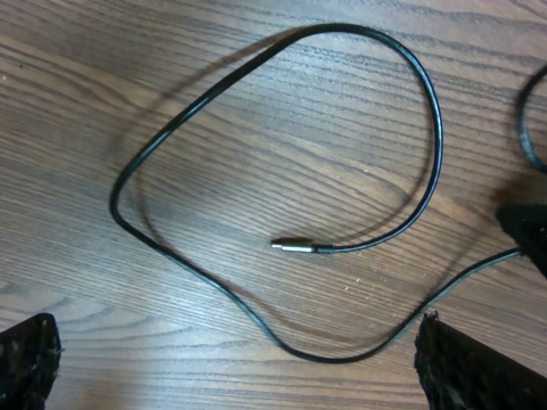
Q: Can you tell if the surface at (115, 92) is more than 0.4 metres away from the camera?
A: no
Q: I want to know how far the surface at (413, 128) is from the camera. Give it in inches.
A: 10.0
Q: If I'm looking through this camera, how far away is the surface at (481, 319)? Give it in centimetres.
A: 32.7
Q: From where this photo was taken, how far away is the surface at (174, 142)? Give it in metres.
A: 0.231
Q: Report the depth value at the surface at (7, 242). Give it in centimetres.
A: 23.6
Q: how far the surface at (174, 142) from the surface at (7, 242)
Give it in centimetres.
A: 13.4
